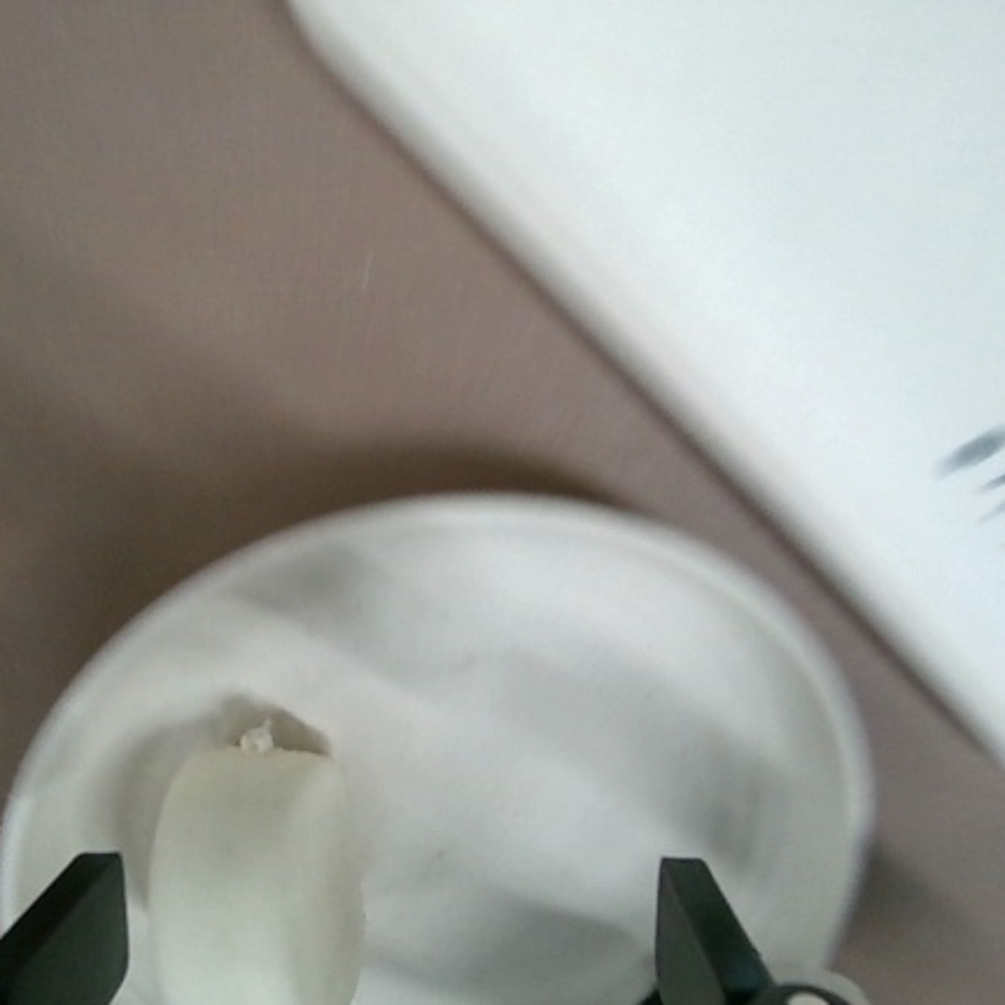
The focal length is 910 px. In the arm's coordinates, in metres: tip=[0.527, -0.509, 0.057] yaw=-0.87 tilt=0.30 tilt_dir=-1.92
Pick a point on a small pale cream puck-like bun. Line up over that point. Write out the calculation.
Small pale cream puck-like bun: at (255, 901)
Going straight down, the gripper lands at: (371, 768)
Offset right in the image ≈ -0.025 m
Offset up in the image ≈ -0.005 m
Image right, in the arm's axes = (cos(yaw), sin(yaw)) = (cos(-0.87), sin(-0.87)) = (0.645, -0.764)
Image up, in the arm's axes = (-sin(yaw), cos(yaw)) = (0.764, 0.645)
Move = offset right * image right + offset up * image up = -0.025 * (0.645, -0.764) + (-0.005) * (0.764, 0.645) = (-0.020, 0.016) m
Target = tip + move = (0.527, -0.509) + (-0.020, 0.016) = (0.507, -0.493) m
Length of the move = sqrt((-0.020)^2 + 0.016^2) = 0.026 m
Lined up before moving (within 0.02 m)? 0.026 >= 0.02, so no
